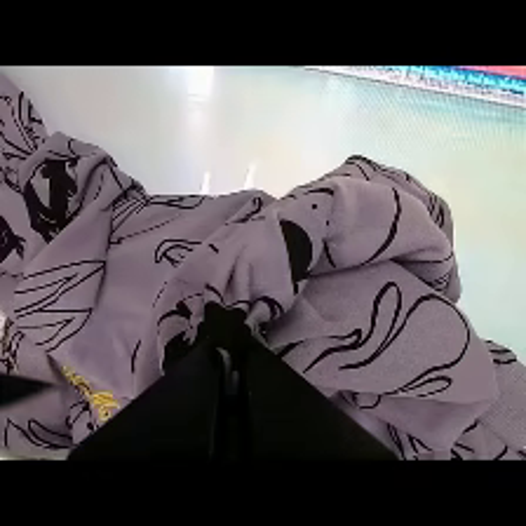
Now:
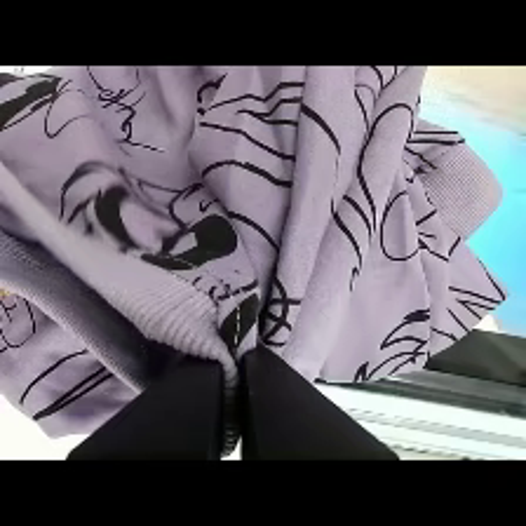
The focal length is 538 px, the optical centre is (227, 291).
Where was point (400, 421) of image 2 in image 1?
out of view
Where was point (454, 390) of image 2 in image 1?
out of view
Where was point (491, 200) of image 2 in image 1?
out of view
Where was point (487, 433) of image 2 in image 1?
out of view
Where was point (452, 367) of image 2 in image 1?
out of view
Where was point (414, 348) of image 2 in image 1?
out of view
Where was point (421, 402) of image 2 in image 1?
out of view
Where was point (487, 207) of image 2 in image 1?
out of view
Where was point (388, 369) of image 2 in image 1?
out of view
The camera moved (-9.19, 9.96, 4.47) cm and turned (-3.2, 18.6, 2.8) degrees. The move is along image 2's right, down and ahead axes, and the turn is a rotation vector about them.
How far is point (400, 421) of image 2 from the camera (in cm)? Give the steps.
Match in image 1: out of view, so can't triangulate
Estimated depth: about 40.0 cm
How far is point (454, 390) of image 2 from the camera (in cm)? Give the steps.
Match in image 1: out of view, so can't triangulate
Estimated depth: about 39.3 cm
